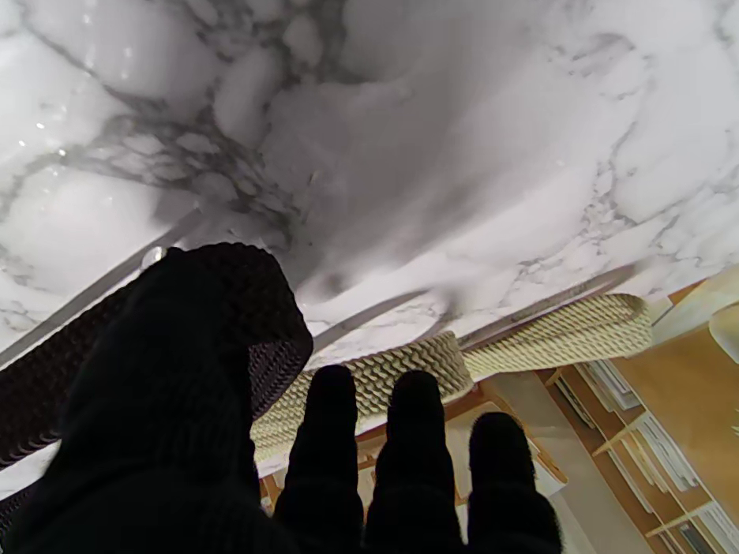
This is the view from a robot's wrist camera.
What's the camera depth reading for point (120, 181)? 9.6 centimeters
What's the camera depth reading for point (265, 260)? 11.7 centimeters
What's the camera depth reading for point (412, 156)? 13.3 centimeters
